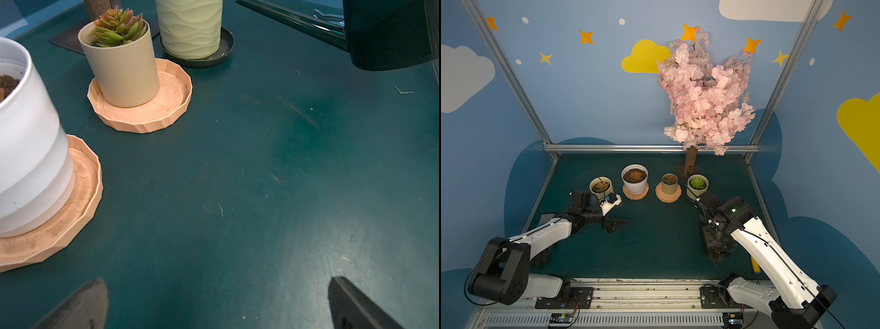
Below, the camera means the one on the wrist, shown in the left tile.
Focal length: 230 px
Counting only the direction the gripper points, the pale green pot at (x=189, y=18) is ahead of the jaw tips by 32 centimetres.
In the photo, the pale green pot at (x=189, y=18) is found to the left of the gripper.
